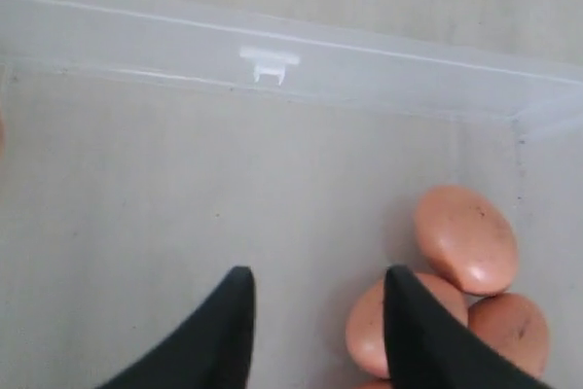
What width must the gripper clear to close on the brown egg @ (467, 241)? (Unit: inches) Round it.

2 in

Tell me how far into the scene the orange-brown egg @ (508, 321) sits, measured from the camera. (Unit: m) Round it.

0.24 m

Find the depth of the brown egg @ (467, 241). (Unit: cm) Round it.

24 cm

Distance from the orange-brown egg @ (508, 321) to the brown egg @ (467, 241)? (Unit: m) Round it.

0.04 m

